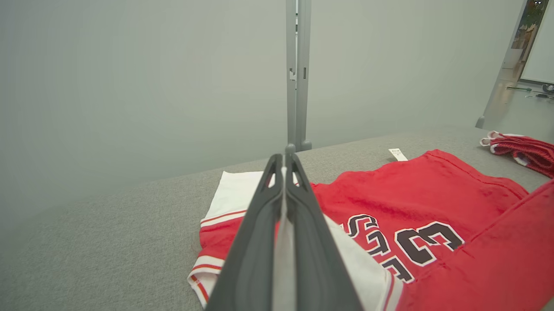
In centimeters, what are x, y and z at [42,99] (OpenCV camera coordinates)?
(-56.7, -11.8, 48.3)

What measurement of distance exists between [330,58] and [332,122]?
0.751ft

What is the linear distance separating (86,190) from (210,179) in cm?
50.0

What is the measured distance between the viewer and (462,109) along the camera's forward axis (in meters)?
1.016

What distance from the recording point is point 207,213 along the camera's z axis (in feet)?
0.947

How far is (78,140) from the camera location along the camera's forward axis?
0.547m

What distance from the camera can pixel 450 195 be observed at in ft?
0.997

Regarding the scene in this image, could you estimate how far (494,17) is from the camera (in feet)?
2.770

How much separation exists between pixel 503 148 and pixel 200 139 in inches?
29.14

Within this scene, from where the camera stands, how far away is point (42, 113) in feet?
1.622

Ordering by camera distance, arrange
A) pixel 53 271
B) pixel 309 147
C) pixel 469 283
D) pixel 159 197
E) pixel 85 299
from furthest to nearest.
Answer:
1. pixel 309 147
2. pixel 159 197
3. pixel 53 271
4. pixel 85 299
5. pixel 469 283

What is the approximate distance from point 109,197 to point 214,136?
35.4cm

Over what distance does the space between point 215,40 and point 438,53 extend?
0.857 meters

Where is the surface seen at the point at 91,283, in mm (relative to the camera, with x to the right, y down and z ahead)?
(-192, 141, 208)

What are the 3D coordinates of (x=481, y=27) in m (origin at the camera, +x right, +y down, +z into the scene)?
(0.869, -0.513, 0.842)

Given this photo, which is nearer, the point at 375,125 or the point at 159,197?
the point at 159,197

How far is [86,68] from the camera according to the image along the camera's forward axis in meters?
0.492

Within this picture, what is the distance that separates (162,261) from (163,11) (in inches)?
21.83

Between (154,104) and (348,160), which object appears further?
(154,104)

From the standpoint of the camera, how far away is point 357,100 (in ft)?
2.618

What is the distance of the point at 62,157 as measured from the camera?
0.548 metres

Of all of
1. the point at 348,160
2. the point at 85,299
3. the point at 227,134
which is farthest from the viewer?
the point at 227,134

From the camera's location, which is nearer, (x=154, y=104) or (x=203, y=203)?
(x=203, y=203)
